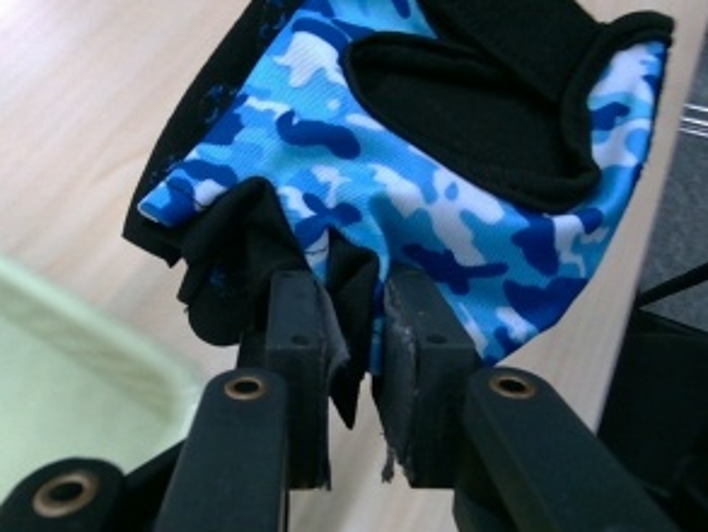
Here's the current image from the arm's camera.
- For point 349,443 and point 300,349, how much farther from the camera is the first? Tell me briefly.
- 131 millimeters behind.
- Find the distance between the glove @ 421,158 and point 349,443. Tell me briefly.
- About 140 millimeters apart.
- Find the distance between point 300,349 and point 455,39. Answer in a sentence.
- They're about 69 millimeters apart.
